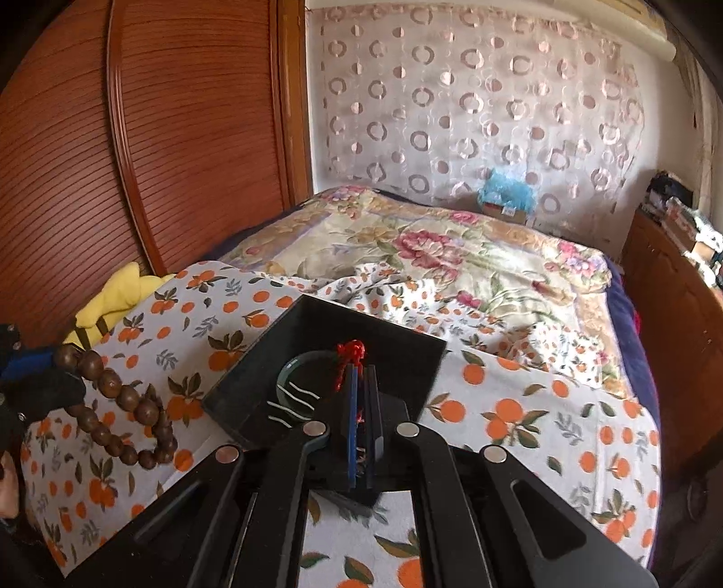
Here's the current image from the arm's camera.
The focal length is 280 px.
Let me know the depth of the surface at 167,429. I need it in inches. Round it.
about 7in
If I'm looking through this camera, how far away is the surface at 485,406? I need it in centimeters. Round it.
about 21cm
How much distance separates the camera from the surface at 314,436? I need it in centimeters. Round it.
about 7cm
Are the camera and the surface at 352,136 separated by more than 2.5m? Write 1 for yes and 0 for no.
0
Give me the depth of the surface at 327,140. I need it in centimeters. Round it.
about 194cm
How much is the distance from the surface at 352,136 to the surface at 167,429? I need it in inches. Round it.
about 83in
